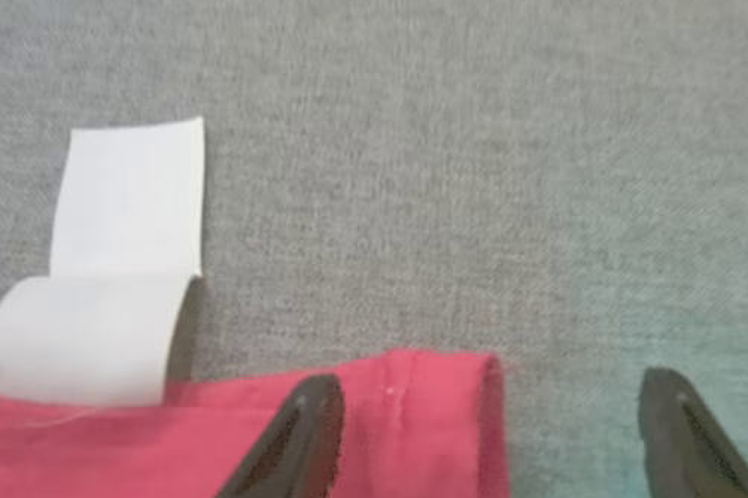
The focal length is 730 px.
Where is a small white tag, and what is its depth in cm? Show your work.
Position in the image: (111, 263)
Edge pixels: (58, 198), (203, 198)
Span in pixels = 203 - 58 = 145 px
Actual span: about 2.6 cm
Distance = focal length * actual span / span in pixels = 730 * 2.6 / 145 = 13.1 cm
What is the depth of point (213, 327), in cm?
12.3
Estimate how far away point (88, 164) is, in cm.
13.4
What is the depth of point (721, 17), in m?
0.164
